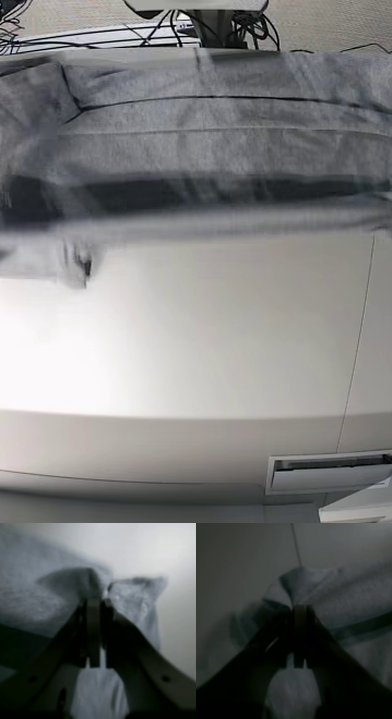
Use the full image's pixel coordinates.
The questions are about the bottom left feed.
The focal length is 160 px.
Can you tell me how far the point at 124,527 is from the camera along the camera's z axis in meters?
0.226

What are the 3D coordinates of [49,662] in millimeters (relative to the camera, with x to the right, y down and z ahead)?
(-20, 17, 66)

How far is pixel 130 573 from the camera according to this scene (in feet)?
0.742

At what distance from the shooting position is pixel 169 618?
0.252 metres

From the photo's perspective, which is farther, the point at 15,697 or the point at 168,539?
the point at 168,539

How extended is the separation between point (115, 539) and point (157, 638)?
0.155 meters

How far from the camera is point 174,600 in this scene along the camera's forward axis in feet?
0.833

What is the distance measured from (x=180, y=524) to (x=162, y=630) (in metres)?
0.171

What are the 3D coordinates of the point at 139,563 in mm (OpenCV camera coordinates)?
(60, -83, 232)

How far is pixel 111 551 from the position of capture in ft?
0.716

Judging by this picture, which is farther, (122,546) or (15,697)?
(122,546)

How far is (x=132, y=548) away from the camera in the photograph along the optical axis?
0.229 meters

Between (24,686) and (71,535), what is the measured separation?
0.195 meters

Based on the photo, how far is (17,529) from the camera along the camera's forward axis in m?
0.180

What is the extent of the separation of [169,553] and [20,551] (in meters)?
0.208

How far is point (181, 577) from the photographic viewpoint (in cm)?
25.8

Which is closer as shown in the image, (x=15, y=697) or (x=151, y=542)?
(x=15, y=697)

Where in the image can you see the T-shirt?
(76, 583)
